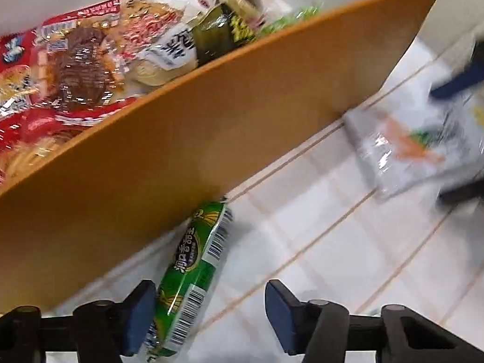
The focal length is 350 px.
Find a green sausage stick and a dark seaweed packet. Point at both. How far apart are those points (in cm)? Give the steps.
Green sausage stick: pixel (195, 281), depth ≈ 15.9 cm
Dark seaweed packet: pixel (217, 33), depth ≈ 18.0 cm
Difference in the image plane ≈ 13.3 cm
Depth difference = 18.0 − 15.9 = 2.1 cm
Total distance = √(difference in the image plane² + depth difference²) = √(13.3² + 2.1²) = 13.5 cm
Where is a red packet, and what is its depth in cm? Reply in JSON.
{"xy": [7, 98], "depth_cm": 19.0}
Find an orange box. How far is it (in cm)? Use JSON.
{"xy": [129, 192], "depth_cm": 12.1}
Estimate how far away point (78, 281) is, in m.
0.163
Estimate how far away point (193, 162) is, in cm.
13.6
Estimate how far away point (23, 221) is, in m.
0.091
